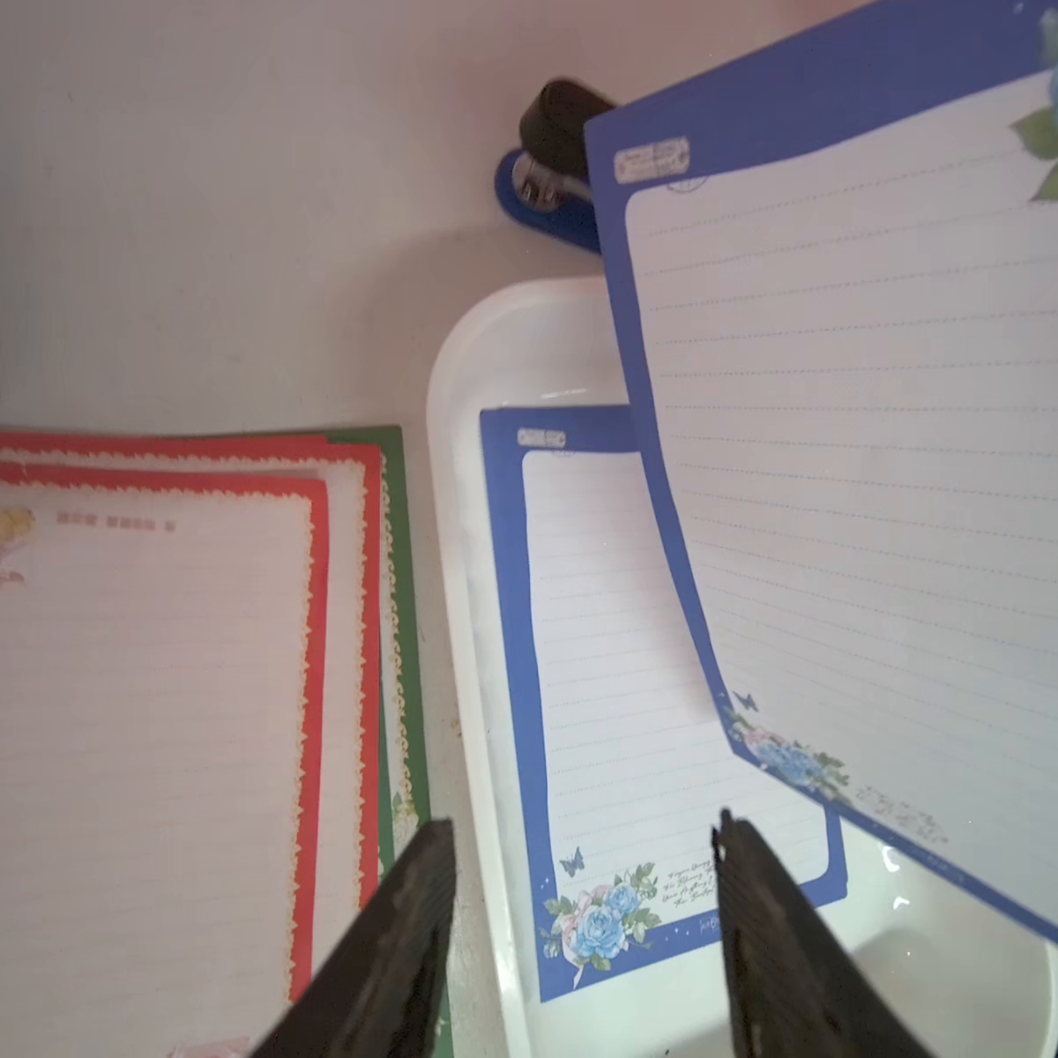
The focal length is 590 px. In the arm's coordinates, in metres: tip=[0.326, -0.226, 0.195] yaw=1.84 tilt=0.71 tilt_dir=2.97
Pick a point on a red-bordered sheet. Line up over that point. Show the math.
Red-bordered sheet: at (23, 843)
Going straight down, the gripper lands at: (444, 707)
Offset right in the image ≈ -0.145 m
Offset up in the image ≈ -0.038 m
Image right, in the arm's axes = (cos(yaw), sin(yaw)) = (cos(1.84), sin(1.84)) = (-0.266, 0.964)
Image up, in the arm's axes = (-sin(yaw), cos(yaw)) = (-0.964, -0.266)
Move = offset right · image right + offset up · image up = -0.145 · (-0.266, 0.964) + (-0.038) · (-0.964, -0.266) = (0.075, -0.130) m
New position = tip + move = (0.326, -0.226) + (0.075, -0.130) = (0.401, -0.356) m
Distance to move = √(0.075² + (-0.130)²) = 0.150 m
Lined up to begin with (within 0.02 m)? 0.150 ≥ 0.02, so no
